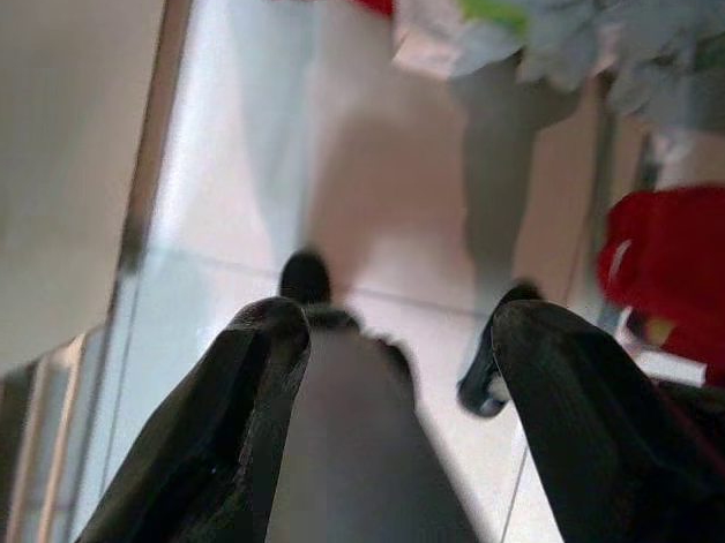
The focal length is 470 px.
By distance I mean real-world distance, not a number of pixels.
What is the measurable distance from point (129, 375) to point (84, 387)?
2.19 inches

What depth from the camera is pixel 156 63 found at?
533 mm

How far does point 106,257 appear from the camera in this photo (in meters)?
0.53

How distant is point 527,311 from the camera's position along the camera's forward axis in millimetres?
94

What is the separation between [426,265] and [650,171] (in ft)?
1.07

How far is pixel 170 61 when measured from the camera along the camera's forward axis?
0.54 metres

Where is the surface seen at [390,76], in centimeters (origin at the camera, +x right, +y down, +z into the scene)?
(3.4, -23.8, 56.5)

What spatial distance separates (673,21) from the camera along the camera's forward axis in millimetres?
529

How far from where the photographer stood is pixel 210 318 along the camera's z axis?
0.60 metres

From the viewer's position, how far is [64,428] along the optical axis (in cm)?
58.8

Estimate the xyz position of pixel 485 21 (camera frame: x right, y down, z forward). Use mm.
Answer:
(141, -289, 531)

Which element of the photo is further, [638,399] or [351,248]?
[351,248]

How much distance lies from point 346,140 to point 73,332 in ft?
1.25

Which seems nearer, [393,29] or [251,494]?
[251,494]

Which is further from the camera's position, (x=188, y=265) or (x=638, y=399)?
(x=188, y=265)

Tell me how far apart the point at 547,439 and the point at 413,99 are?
0.55m

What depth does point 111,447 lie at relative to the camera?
60.5cm

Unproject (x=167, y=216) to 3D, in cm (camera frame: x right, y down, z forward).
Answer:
(-23.8, -6.8, 57.1)

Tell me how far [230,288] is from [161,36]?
0.996 ft

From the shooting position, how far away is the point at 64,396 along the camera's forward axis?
1.909 feet

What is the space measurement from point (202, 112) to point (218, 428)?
1.849ft
